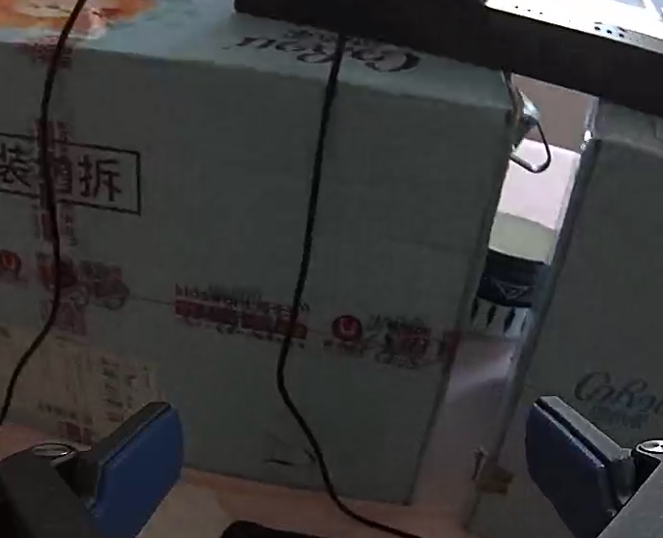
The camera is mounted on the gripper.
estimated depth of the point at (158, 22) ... 13.2 inches
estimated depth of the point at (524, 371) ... 13.8 inches
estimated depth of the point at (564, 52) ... 12.0 inches
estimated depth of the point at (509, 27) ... 12.2 inches
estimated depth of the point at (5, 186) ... 13.5 inches
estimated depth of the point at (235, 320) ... 14.5 inches
